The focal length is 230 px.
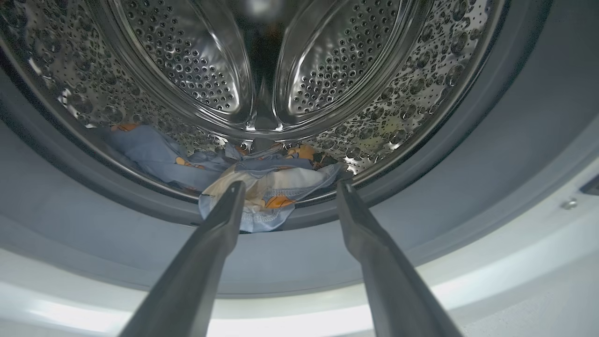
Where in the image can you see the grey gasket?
(468, 169)

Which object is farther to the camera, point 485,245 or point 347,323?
point 347,323

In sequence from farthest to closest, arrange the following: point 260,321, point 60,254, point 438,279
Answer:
1. point 260,321
2. point 438,279
3. point 60,254

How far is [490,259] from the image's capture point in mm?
172

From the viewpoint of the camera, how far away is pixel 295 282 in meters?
0.19

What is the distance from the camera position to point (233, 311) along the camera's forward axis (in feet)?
0.75

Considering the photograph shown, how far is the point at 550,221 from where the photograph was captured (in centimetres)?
14.3

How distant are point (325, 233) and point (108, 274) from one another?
0.17 m

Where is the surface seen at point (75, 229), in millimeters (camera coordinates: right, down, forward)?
(-167, 51, 165)

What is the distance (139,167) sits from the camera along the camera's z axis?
0.23 metres

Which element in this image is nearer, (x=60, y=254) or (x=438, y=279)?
(x=60, y=254)

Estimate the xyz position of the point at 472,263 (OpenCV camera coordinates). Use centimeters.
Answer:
(13.9, 8.1, 17.8)

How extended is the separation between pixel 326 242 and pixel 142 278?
150 millimetres

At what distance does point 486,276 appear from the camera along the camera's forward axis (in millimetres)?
177

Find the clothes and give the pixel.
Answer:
[266, 201]

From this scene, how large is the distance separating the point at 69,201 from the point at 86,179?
0.03 m

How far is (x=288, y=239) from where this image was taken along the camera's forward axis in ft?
0.70

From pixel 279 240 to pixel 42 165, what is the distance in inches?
7.68

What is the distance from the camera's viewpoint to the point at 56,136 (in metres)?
0.18
